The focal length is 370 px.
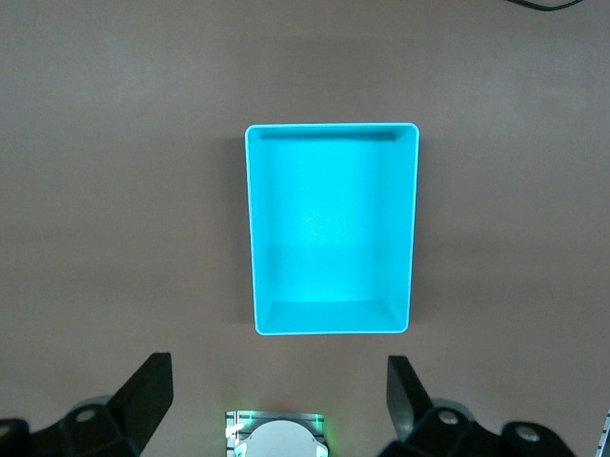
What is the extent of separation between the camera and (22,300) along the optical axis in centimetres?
65.9

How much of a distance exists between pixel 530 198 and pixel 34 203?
845 millimetres

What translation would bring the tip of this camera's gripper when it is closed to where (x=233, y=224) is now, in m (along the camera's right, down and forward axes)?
(-0.114, -0.070, 0.469)

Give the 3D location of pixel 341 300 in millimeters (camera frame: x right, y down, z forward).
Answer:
(62, 127, 666)

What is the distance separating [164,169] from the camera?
0.610 m

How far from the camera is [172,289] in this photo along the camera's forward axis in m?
0.659

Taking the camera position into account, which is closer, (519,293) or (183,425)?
(519,293)

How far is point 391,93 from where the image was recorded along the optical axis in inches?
23.11

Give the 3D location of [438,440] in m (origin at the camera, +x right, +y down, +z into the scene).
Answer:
(0.034, 0.055, 0.095)

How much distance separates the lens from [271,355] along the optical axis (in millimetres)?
690

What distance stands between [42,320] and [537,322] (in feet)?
2.995

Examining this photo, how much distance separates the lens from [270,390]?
27.85 inches

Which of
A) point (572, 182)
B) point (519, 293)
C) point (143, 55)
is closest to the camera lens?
point (143, 55)

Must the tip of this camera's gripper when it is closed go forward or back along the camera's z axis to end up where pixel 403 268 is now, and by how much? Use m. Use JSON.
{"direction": "forward", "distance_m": 0.427}

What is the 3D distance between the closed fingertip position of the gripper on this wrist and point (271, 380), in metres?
0.588

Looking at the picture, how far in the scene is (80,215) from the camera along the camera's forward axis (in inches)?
24.62

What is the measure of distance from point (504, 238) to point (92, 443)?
0.681 metres

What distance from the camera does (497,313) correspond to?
26.59 inches

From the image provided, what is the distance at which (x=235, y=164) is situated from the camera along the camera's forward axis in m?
0.610

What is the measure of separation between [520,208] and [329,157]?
34.2 centimetres

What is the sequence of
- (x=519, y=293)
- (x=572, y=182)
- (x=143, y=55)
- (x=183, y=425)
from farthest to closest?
(x=183, y=425), (x=519, y=293), (x=572, y=182), (x=143, y=55)

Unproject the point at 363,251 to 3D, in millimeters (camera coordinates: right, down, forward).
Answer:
(99, 38, 645)

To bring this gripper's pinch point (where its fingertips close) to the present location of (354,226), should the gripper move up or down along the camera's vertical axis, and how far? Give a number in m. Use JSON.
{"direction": "up", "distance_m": 0.067}

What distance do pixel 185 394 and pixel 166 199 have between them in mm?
380

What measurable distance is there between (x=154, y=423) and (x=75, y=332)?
666mm

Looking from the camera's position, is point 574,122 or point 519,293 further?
point 519,293
